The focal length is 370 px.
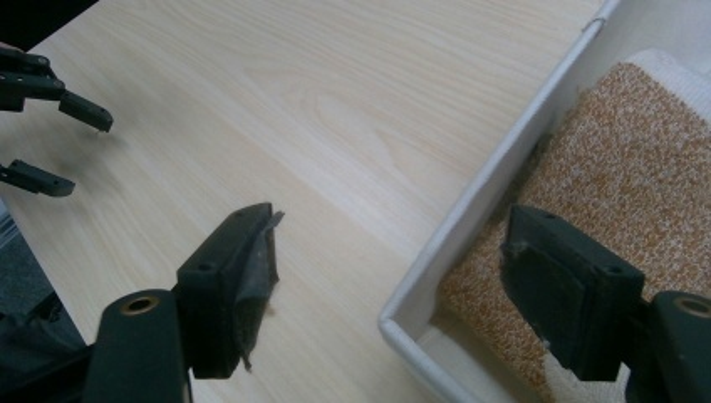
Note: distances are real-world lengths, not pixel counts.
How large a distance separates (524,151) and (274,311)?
18.1 cm

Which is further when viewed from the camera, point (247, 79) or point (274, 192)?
point (247, 79)

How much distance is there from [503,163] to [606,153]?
0.053 m

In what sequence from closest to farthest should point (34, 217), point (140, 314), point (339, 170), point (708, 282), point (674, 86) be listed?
point (140, 314) < point (708, 282) < point (674, 86) < point (339, 170) < point (34, 217)

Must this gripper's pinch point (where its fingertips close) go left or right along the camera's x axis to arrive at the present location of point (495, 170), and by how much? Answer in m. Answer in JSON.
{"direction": "right", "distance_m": 0.050}

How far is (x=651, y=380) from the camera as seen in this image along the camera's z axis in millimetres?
63

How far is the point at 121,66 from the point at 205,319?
448mm

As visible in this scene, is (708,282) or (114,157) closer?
(708,282)

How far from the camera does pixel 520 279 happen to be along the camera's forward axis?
90 mm

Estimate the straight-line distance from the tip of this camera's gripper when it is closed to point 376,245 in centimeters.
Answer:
14.0

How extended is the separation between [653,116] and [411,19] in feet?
0.785

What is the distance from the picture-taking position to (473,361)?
0.205 metres

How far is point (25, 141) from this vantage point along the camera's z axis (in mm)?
377

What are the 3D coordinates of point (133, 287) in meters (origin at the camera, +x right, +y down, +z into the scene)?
(-0.168, 0.066, 0.275)

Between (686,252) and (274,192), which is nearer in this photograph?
(686,252)

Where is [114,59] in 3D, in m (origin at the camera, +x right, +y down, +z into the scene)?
(-0.275, -0.162, 0.414)

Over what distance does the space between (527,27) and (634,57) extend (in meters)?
0.151

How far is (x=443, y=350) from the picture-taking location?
0.693ft

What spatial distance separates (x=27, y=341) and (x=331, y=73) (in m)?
0.410

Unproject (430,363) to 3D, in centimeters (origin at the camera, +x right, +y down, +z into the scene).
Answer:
(2.4, 5.2, 11.6)

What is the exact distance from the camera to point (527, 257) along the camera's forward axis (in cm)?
8.7

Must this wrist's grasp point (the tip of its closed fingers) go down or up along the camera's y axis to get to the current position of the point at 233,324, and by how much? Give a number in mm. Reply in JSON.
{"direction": "down", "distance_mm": 17}

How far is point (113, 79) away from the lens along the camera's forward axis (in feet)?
1.304

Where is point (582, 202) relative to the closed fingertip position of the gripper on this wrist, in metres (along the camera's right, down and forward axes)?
(0.099, -0.006, 0.059)

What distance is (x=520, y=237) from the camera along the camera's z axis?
90 mm

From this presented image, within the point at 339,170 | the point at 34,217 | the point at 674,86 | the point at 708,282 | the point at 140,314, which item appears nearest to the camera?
the point at 140,314

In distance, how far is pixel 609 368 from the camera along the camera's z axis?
0.070 metres
